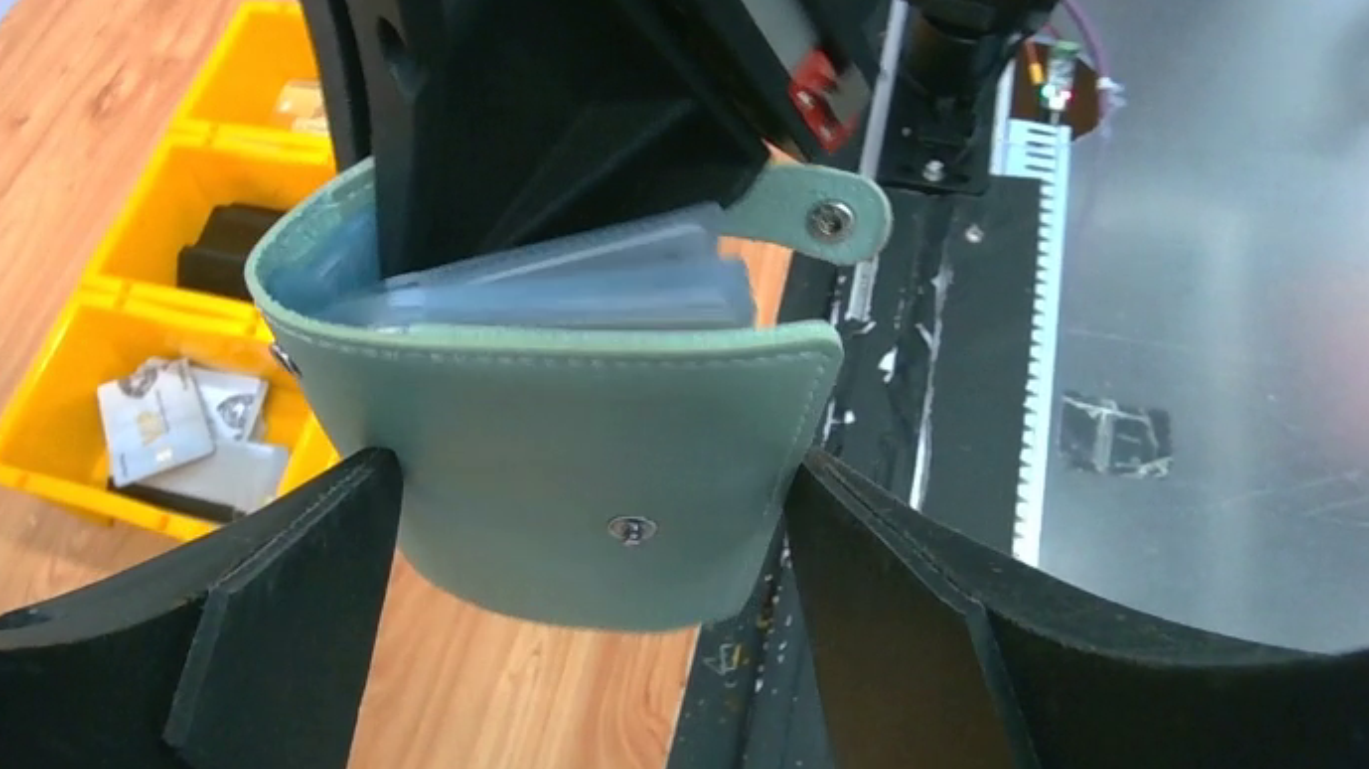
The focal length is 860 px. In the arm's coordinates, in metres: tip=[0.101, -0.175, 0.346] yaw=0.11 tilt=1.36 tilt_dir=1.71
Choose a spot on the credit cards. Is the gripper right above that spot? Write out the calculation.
Credit cards: pixel (589, 285)
Where the gripper would land: (669, 683)
Offset right in the image ≈ 0.004 m
Offset up in the image ≈ 0.013 m
Image right, in the arm's axes = (cos(yaw), sin(yaw)) = (cos(0.11), sin(0.11)) = (0.994, 0.110)
Image up, in the arm's axes = (-sin(yaw), cos(yaw)) = (-0.110, 0.994)
Move = offset right * image right + offset up * image up = 0.004 * (0.994, 0.110) + 0.013 * (-0.110, 0.994) = (0.003, 0.013) m
New position = tip + move = (0.101, -0.175) + (0.003, 0.013) = (0.104, -0.162) m
Length of the move = sqrt(0.003^2 + 0.013^2) = 0.013 m
Lined up (within 0.02 m)? 0.013 < 0.02, so yes
